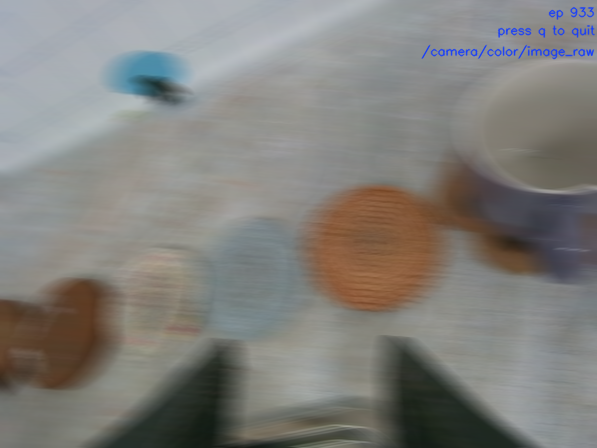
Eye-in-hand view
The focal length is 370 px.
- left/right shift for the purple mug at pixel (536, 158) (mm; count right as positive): +169
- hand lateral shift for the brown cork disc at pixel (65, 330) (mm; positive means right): -243
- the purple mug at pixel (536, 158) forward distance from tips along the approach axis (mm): 193
